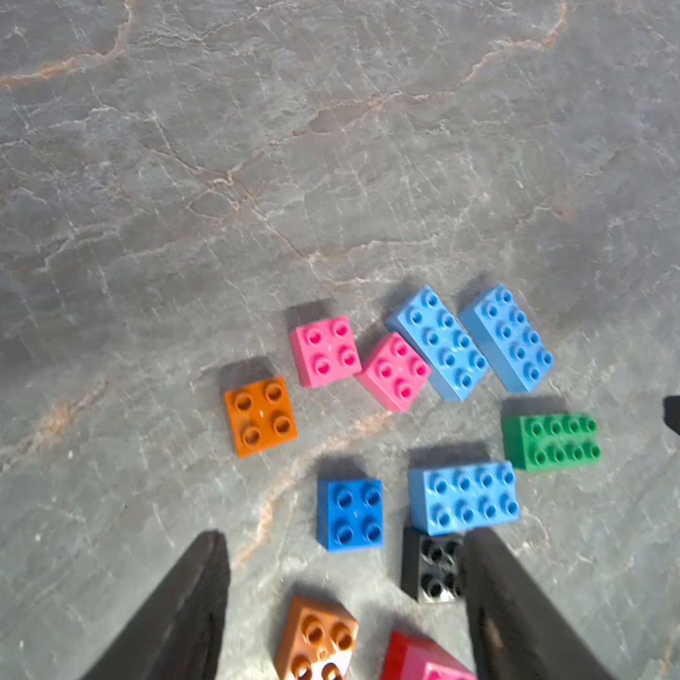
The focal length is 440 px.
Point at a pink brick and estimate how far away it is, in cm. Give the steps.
Pixel: (325, 350)
Endpoints: (295, 361), (355, 343)
Apparent span = √((355 − 295)² + (361 − 343)²) = 63 px
Actual span ≈ 3.5 cm
Distance from the camera = focal length × actual span ÷ apparent span = 440 × 3.5 ÷ 63 = 24.4 cm
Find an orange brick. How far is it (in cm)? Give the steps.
Pixel: (260, 410)
Endpoints: (230, 425), (291, 407)
Apparent span = √((291 − 230)² + (425 − 407)²) = 64 px
Actual span ≈ 3.2 cm
Distance from the camera = focal length × actual span ÷ apparent span = 440 × 3.2 ÷ 64 = 22.0 cm
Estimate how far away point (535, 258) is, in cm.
34.6
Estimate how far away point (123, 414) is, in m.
0.222
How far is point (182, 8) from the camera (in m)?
0.280
